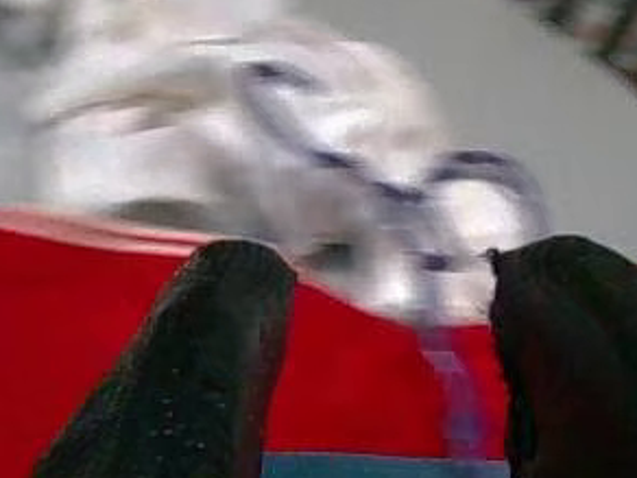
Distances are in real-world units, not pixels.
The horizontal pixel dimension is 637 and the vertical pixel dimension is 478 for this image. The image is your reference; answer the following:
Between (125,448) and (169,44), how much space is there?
0.369 metres

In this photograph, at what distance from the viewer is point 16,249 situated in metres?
0.297

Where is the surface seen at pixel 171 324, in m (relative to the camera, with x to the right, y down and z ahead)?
(-0.013, 0.007, 0.080)

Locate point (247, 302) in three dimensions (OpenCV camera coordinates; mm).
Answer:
(-7, 6, 90)

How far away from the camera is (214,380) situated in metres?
0.073

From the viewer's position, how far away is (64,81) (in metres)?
0.375

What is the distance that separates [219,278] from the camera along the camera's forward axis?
0.092 m

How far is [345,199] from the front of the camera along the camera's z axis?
354mm

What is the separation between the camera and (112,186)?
1.117 ft

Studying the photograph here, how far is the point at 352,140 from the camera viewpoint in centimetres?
35.3

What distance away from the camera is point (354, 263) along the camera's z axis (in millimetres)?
387

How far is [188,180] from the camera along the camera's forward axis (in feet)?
1.164

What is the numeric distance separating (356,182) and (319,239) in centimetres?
3.6

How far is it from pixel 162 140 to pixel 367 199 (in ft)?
0.285

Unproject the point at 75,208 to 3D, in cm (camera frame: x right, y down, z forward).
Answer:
(-9.1, -1.2, 33.3)
